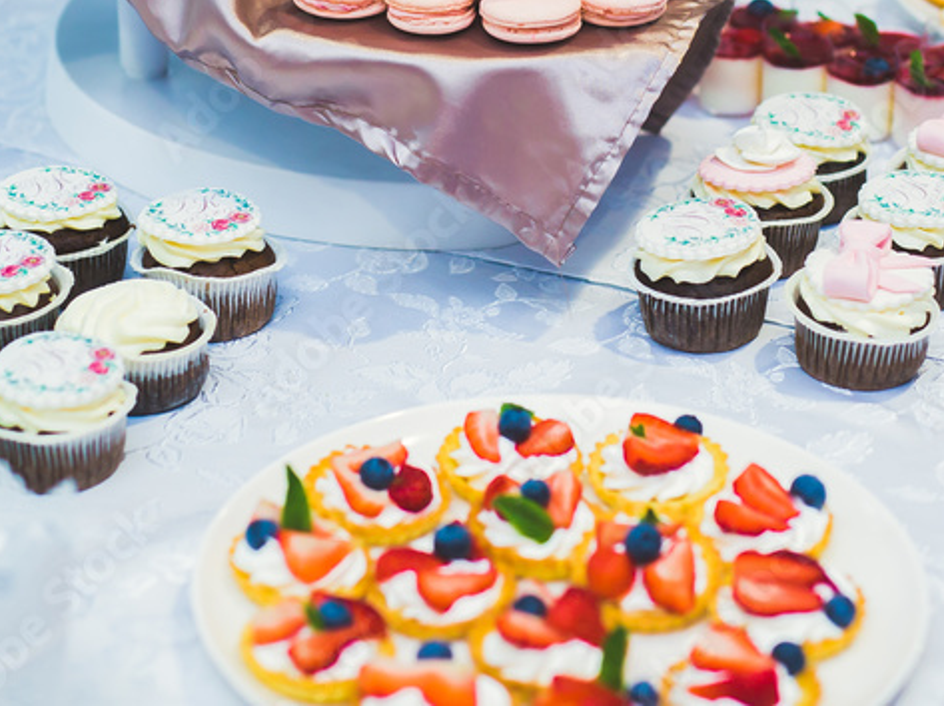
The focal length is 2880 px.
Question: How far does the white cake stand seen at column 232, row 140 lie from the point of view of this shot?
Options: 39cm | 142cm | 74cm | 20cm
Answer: 142cm

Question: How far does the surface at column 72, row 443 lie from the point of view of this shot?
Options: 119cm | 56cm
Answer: 119cm

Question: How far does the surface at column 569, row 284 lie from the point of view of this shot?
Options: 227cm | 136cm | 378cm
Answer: 136cm

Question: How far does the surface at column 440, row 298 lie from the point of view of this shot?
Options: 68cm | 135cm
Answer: 135cm

